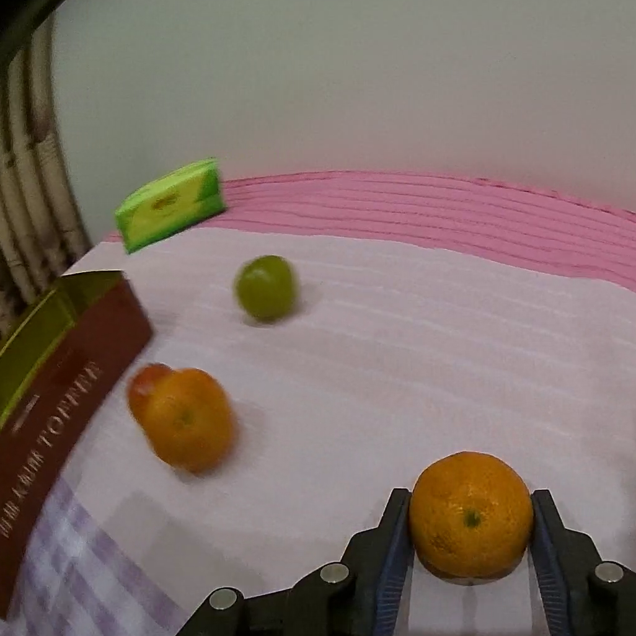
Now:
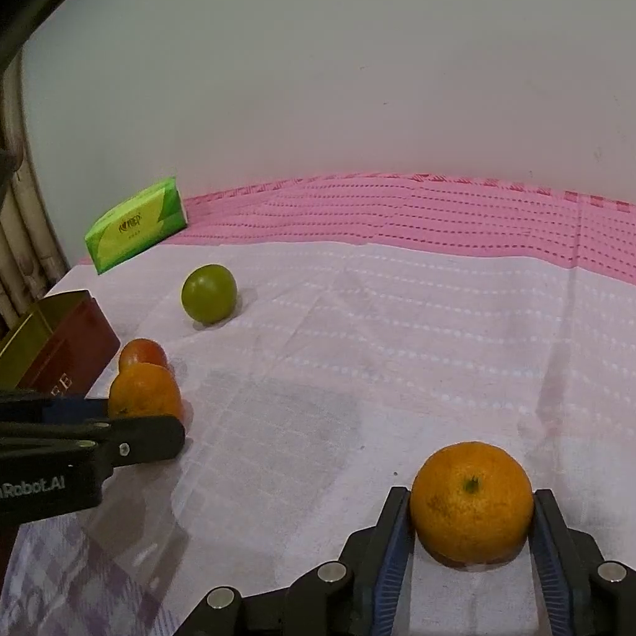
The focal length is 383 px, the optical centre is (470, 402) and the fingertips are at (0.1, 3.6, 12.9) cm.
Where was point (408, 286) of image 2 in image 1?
[485, 299]
